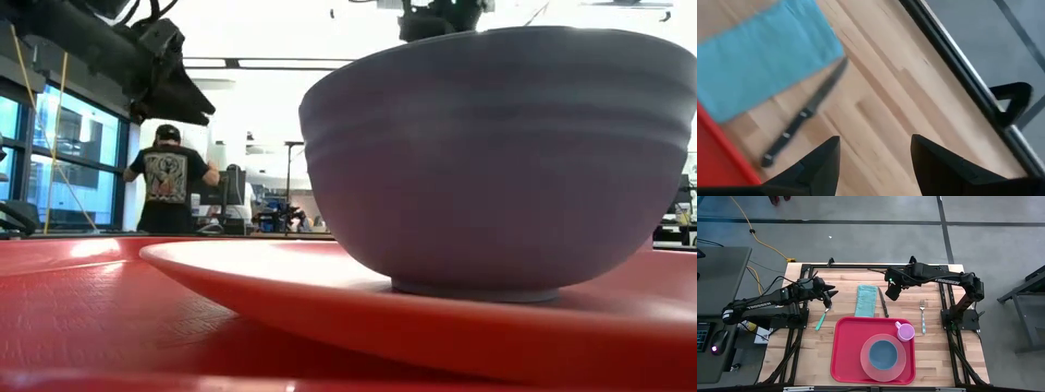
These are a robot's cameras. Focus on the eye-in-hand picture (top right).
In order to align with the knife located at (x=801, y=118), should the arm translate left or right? The knife located at (x=801, y=118) is positioned to the gripper's left.
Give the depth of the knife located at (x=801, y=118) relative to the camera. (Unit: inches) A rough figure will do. The knife located at (x=801, y=118) has a depth from the camera of 12 inches.
